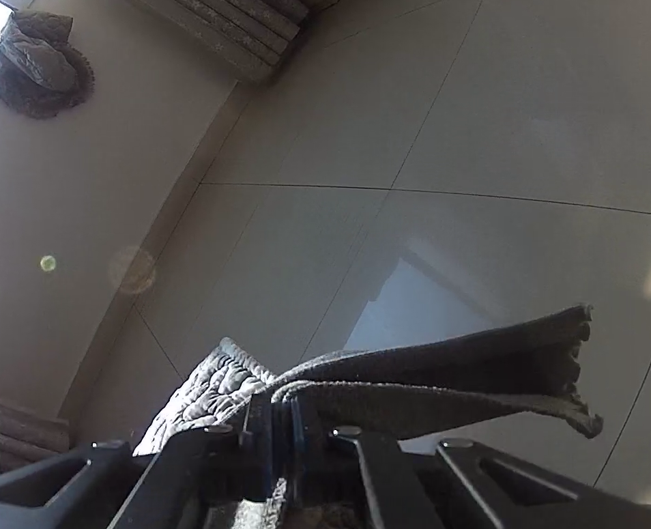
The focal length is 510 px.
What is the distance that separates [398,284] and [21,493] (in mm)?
787

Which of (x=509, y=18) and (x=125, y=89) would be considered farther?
(x=125, y=89)

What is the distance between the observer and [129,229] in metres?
1.97

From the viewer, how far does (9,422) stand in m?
1.61

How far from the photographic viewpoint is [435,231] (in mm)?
824

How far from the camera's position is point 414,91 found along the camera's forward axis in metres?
1.08

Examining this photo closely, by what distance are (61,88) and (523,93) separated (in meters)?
1.68

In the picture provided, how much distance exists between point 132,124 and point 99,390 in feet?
3.54

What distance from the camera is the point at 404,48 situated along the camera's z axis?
122.4cm

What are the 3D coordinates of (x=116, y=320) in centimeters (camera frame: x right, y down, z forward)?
(-86.3, 22.9, 197.3)

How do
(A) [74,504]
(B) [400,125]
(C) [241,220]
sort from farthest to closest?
(C) [241,220]
(B) [400,125]
(A) [74,504]

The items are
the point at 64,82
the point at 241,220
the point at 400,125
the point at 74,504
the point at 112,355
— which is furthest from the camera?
the point at 112,355

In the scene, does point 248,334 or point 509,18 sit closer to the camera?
point 509,18

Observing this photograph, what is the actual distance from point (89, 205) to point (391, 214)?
1.44 meters

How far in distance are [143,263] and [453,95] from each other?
58.69 inches

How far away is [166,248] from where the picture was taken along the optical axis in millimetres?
1982

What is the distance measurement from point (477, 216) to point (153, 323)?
1.28 m

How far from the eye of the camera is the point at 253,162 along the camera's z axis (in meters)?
1.66

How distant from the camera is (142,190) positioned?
1.97 metres

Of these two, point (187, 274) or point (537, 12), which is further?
point (187, 274)

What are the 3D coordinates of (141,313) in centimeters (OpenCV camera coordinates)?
(-69.8, 18.5, 184.2)

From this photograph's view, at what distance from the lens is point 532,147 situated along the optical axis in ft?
2.38

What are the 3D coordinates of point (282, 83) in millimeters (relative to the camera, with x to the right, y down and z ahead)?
(-154, -686, 1839)
